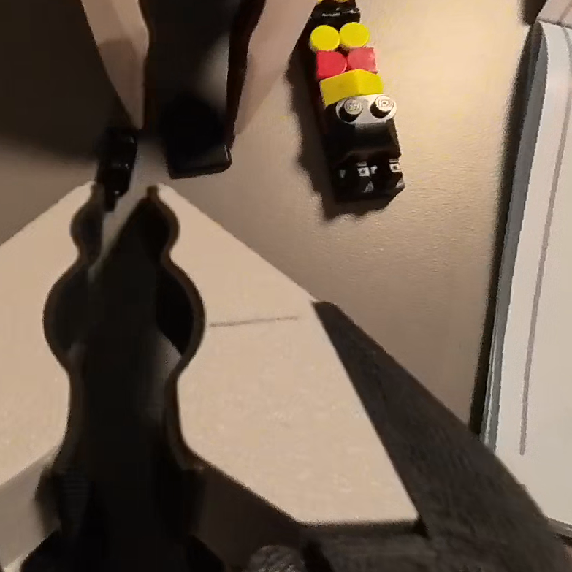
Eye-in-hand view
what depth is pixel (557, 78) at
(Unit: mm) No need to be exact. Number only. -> 179
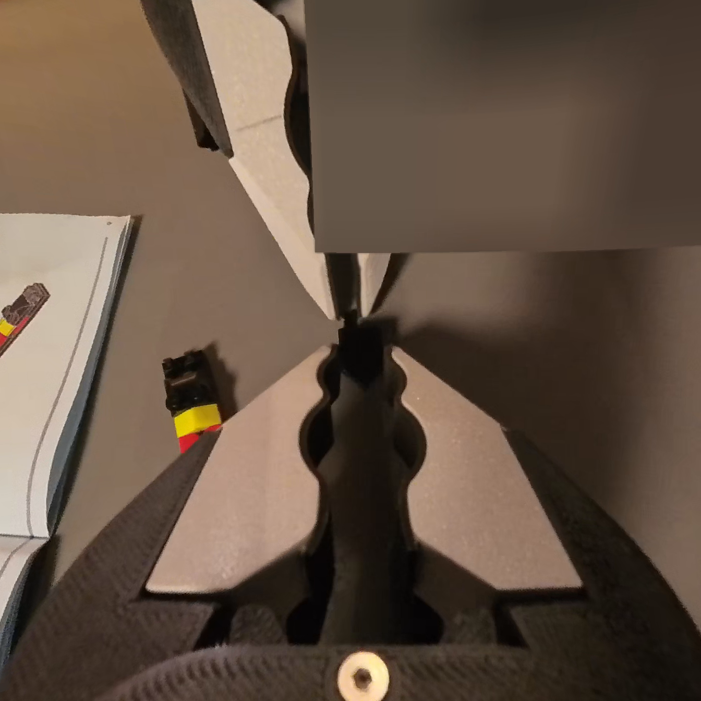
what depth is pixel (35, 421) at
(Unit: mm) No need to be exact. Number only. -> 158
